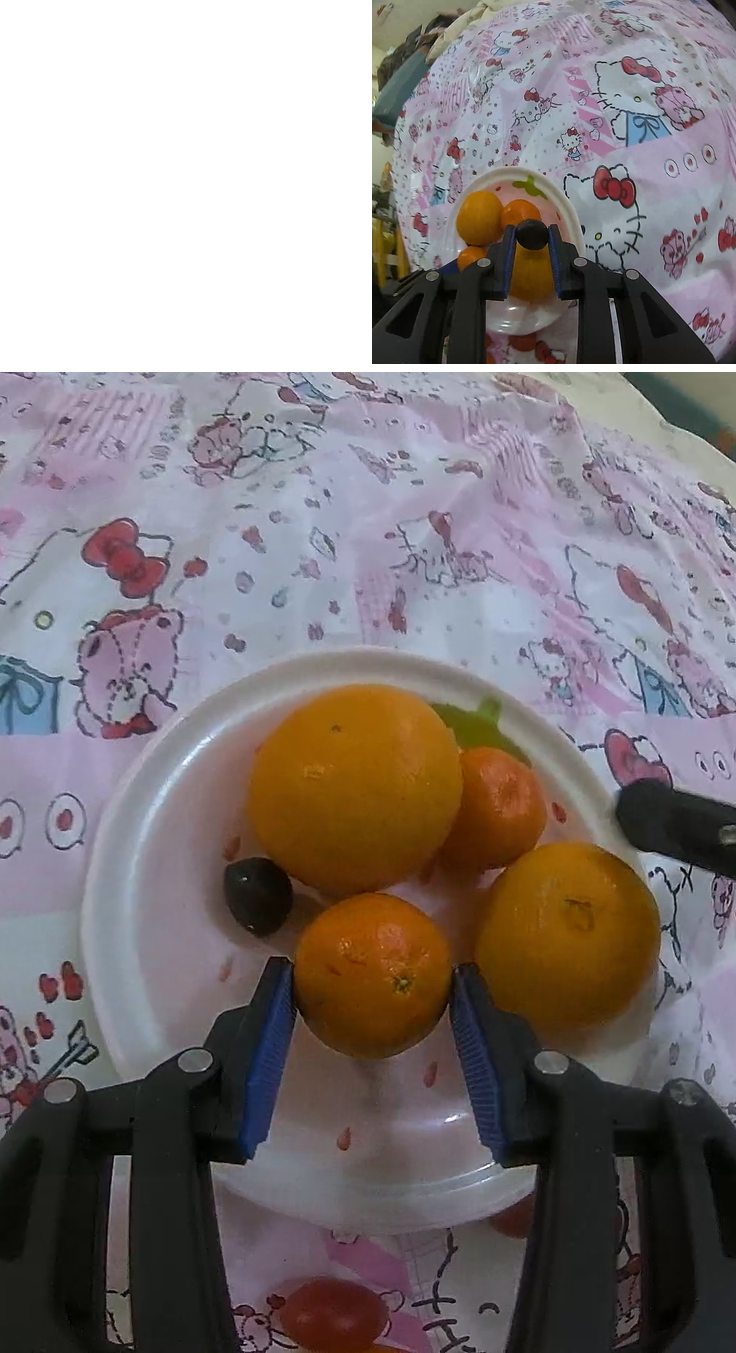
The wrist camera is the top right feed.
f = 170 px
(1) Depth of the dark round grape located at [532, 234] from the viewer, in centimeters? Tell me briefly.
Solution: The dark round grape located at [532, 234] appears at a camera distance of 11.5 cm.
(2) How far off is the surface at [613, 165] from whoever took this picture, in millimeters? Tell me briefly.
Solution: The surface at [613, 165] sits 157 mm from the camera.
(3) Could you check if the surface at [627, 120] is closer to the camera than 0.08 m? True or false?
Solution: false
